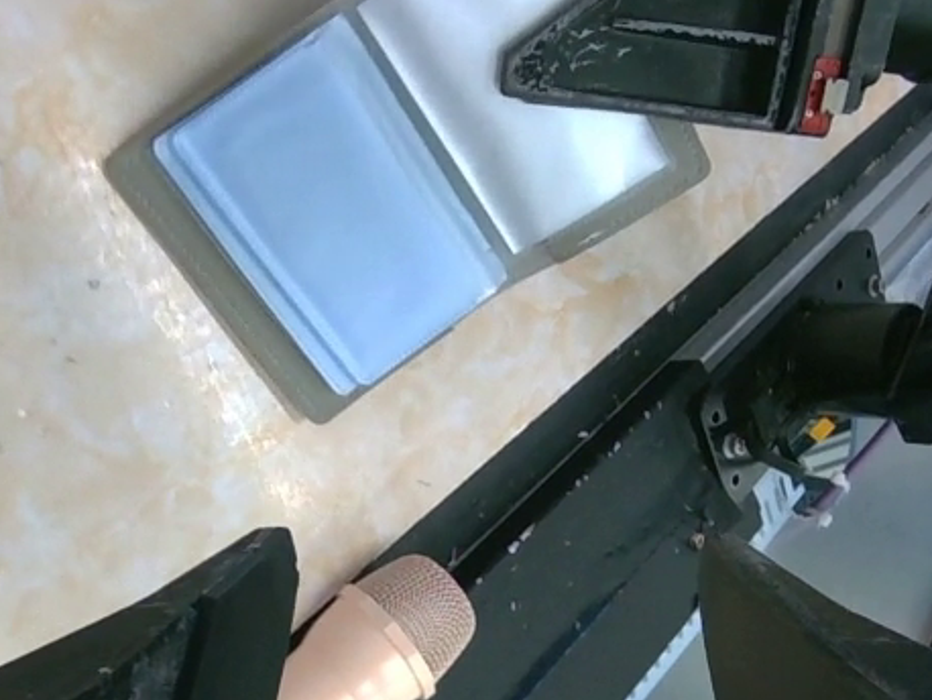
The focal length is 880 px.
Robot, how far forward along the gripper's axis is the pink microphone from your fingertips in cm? Still 5.8cm.
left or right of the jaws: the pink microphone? left
